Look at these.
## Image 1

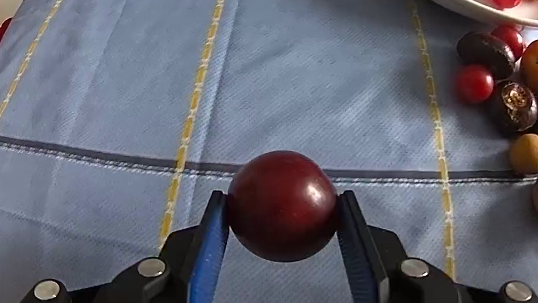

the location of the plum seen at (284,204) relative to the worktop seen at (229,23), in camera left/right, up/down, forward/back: 4 centimetres to the right, 10 centimetres down and 15 centimetres back
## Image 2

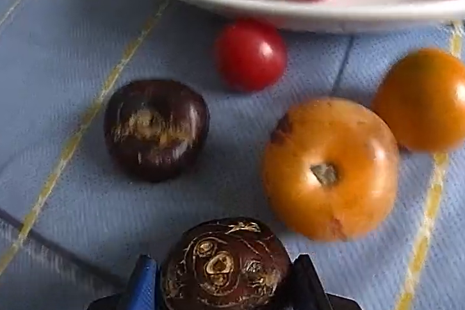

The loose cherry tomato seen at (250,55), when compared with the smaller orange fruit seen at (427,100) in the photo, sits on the left.
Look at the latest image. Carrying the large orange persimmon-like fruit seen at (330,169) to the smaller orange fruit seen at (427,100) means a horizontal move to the right in the frame.
